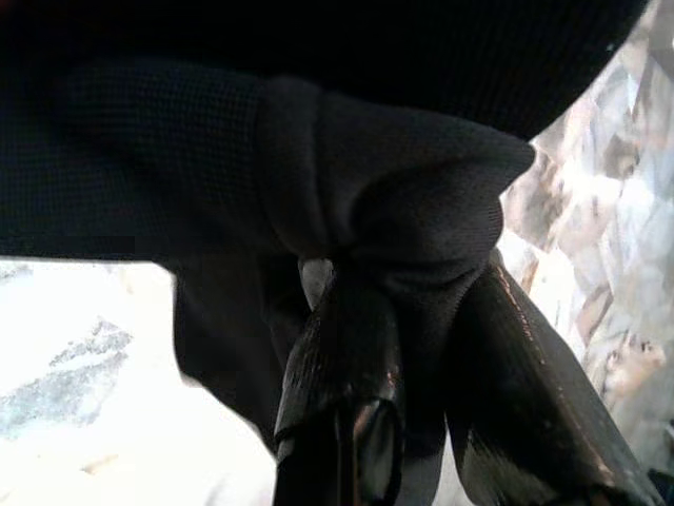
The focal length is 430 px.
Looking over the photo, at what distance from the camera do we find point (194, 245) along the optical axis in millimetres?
73

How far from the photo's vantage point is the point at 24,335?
0.717 metres

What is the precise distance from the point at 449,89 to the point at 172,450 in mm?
999

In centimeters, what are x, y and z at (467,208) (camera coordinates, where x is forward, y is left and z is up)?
(5.8, -1.8, 0.6)

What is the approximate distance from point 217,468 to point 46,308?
497 millimetres

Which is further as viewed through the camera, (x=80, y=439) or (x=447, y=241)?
(x=80, y=439)

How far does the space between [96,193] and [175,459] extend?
3.218 ft

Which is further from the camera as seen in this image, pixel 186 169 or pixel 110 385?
pixel 110 385

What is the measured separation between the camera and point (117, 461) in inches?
32.66

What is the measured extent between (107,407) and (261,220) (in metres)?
0.902

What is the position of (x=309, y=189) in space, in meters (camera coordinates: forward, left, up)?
(0.059, 0.004, 0.008)

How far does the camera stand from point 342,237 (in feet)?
0.204

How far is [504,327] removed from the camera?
6.1 cm

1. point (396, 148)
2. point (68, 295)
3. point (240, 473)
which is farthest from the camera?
point (240, 473)

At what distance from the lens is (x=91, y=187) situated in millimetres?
69

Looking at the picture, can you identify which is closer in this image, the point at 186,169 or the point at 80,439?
the point at 186,169

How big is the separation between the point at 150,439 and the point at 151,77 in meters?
0.957

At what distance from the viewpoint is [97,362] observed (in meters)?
0.782

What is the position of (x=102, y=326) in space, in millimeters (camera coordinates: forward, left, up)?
(778, 424, -140)

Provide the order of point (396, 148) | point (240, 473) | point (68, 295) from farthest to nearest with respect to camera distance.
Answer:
point (240, 473) > point (68, 295) > point (396, 148)

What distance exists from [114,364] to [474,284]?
87.7cm

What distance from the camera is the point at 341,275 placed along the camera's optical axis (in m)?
0.064

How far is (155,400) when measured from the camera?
0.849 m
